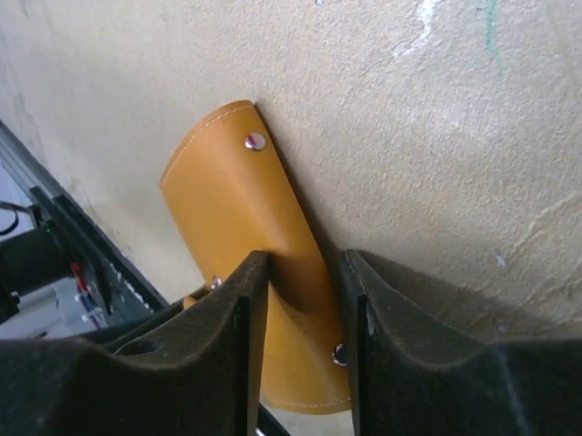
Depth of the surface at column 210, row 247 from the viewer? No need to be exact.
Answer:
0.18 metres
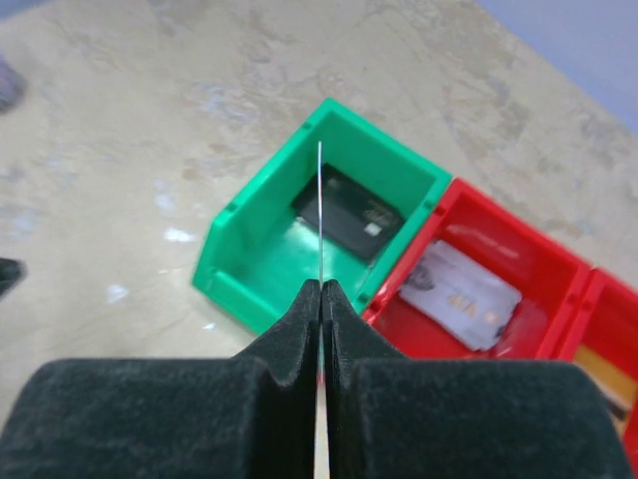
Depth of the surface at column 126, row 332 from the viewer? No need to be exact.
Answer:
0.33 metres
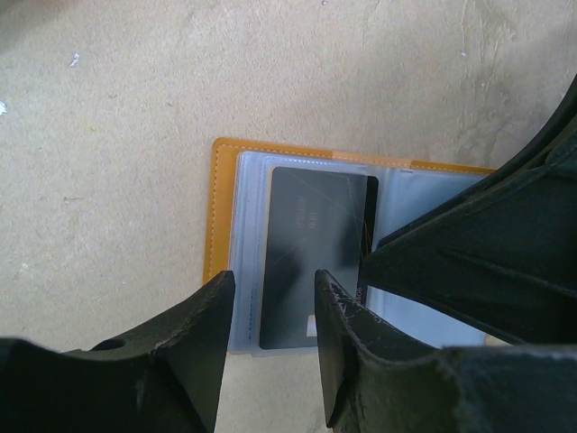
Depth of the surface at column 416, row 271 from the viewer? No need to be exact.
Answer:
0.14 metres
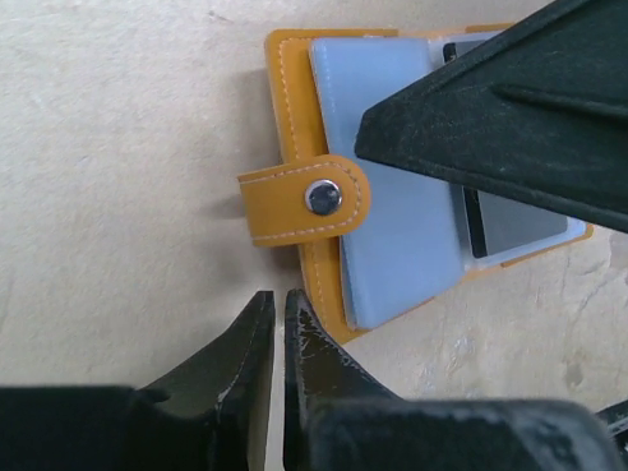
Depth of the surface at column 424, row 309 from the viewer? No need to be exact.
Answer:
0.21 metres
